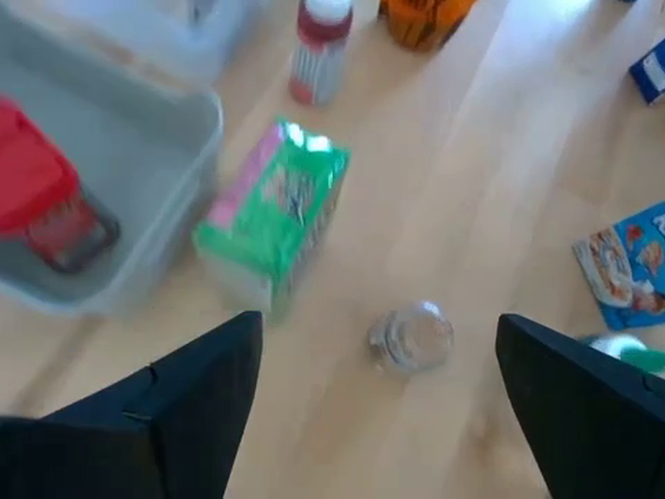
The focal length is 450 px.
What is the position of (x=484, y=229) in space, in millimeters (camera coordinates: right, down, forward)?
(116, -15, 341)

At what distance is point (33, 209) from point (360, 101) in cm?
23.9

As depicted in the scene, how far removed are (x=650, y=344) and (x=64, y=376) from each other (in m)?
0.41

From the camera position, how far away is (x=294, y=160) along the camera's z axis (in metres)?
0.19

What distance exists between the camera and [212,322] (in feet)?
0.95

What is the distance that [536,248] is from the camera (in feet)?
1.13

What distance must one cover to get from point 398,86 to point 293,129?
196mm

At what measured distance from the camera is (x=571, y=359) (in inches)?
3.06

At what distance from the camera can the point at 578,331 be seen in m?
0.33

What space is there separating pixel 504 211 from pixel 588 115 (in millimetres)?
133

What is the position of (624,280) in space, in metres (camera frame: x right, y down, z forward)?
(0.203, 0.022, 0.308)

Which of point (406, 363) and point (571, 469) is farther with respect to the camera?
point (406, 363)

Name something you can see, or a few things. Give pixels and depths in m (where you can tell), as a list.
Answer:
- red-capped bottle [320, 50]: 0.289 m
- small clear jar [412, 337]
- clear bin [153, 194]

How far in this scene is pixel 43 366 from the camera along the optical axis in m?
0.27

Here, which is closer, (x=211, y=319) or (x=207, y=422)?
(x=207, y=422)

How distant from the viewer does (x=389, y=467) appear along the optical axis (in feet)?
0.92

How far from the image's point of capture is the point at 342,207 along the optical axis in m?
0.33

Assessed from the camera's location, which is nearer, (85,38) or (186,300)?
(186,300)
